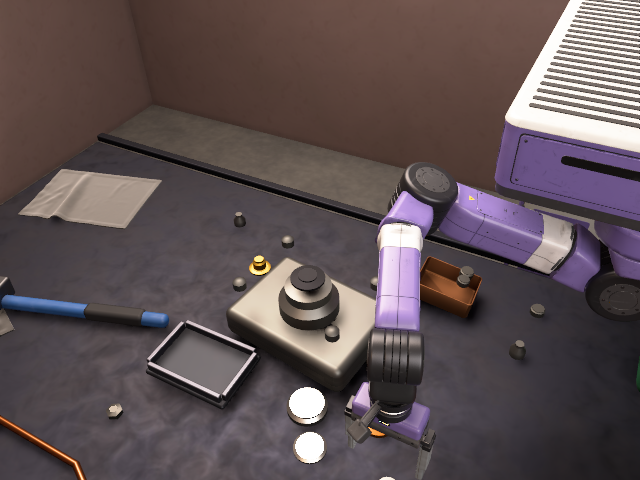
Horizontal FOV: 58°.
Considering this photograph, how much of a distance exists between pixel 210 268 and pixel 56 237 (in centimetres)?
50.6

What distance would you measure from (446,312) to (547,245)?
1.655 ft

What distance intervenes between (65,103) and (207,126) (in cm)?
87.1

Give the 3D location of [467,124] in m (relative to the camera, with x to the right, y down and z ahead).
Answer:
(0.778, -0.609, 3.019)

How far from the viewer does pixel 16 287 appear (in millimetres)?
1557

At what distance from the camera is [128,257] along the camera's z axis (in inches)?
64.49

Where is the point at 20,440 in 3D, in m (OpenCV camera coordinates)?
(-0.632, 0.423, 1.209)

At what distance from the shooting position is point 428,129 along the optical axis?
314.7cm

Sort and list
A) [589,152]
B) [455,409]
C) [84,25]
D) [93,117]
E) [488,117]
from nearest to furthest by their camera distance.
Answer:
[589,152] < [455,409] < [488,117] < [84,25] < [93,117]

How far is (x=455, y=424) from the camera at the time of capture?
1211 mm

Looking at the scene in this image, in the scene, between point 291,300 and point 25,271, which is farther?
point 25,271

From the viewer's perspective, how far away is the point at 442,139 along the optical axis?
10.313ft

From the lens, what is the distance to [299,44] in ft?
10.54

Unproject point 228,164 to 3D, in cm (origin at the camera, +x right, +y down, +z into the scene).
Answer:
(-55.4, -45.7, 346.6)

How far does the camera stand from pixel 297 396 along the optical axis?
4.093 feet

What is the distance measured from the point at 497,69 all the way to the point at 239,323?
2.04 meters

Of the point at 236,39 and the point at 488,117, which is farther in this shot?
the point at 236,39

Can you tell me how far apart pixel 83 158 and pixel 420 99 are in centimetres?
177.7

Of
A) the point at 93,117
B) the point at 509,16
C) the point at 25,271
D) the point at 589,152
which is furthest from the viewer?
the point at 93,117

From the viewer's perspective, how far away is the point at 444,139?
3.14 m

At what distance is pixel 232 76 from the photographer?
3.58 meters

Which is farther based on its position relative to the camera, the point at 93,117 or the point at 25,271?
the point at 93,117

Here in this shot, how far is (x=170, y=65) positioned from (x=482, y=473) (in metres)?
3.36
